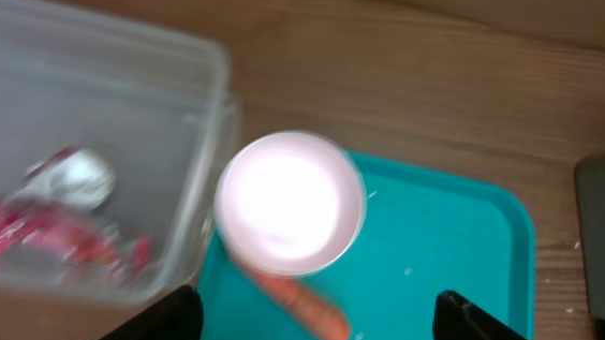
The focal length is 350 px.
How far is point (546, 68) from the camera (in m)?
0.418
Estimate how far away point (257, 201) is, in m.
0.323
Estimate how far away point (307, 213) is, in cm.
32.6
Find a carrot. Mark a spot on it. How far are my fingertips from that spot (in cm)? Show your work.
Where the fingertips would meet: at (316, 304), depth ~ 9.5 cm
Carrot: at (312, 310), depth ~ 28.6 cm
Forward = object depth - fingertip depth = 28.6 - 9.5 = 19.1 cm
Right of the fingertips ~ -0.5 cm
Down from the fingertips ~ 7.3 cm
Distance = sqrt(forward**2 + right**2 + down**2) = sqrt(19.1**2 + (-0.5)**2 + 7.3**2) = 20.5 cm
